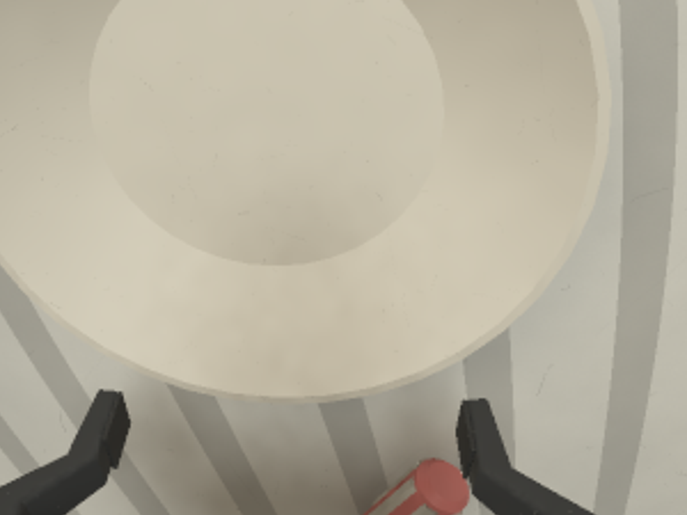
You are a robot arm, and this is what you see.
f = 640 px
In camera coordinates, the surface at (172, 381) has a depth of 7.1 inches.
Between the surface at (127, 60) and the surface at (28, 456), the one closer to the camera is the surface at (127, 60).
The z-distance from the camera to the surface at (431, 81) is 5.8 inches.
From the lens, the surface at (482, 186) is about 6.1 inches away.
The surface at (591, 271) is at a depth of 7.2 inches.
